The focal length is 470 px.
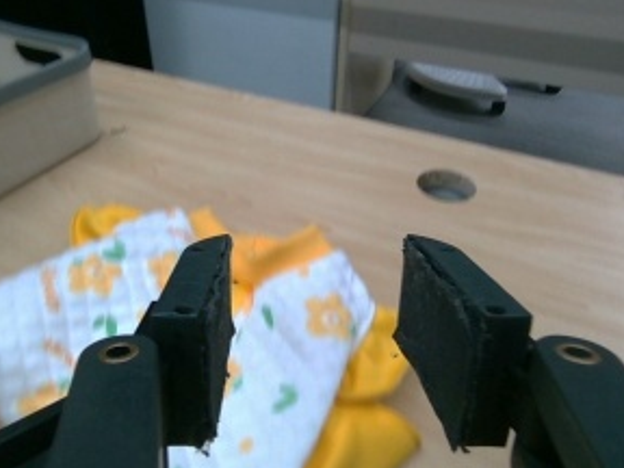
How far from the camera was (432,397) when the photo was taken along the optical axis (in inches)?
3.48

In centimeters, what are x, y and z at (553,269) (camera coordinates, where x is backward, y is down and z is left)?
(-33.6, 2.5, -16.5)

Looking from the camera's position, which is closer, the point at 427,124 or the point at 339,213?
the point at 339,213

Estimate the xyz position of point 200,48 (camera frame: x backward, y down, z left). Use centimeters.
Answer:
(-154.6, -61.5, 37.2)

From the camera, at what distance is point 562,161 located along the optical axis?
151.5 cm

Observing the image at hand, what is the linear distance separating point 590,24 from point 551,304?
1128 mm

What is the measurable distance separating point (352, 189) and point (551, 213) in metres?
0.16

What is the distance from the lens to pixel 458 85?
1747mm

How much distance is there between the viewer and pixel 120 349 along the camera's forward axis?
6.7cm

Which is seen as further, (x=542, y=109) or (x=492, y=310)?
(x=542, y=109)

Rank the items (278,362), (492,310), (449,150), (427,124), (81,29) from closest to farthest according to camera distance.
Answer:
1. (492,310)
2. (278,362)
3. (449,150)
4. (81,29)
5. (427,124)

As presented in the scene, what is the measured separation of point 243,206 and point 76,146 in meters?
0.19

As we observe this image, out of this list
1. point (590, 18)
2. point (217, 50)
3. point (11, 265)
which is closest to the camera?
point (11, 265)

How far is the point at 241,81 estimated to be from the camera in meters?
1.57

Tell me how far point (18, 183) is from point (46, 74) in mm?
96

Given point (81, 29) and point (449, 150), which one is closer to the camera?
point (449, 150)

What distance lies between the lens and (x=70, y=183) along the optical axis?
400 mm

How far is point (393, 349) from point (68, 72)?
35.4 centimetres

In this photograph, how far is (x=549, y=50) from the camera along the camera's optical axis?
1.23 meters

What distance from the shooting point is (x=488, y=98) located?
1.73 m

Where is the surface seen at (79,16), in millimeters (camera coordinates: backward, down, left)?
(-1325, -634, 678)

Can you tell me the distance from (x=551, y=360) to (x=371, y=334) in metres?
0.19

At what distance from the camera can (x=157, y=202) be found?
38.0cm
